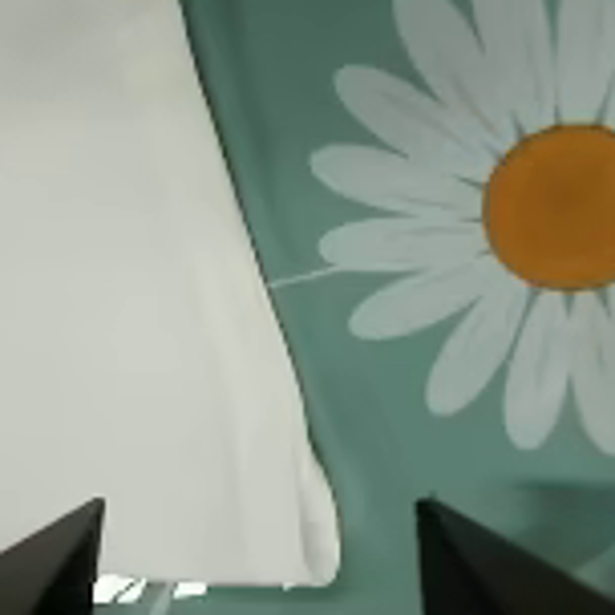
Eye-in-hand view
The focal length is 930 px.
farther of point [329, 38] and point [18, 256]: point [18, 256]
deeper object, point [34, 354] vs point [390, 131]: point [34, 354]
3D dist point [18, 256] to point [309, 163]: 4 in
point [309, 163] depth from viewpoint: 9 in
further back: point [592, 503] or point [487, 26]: point [592, 503]
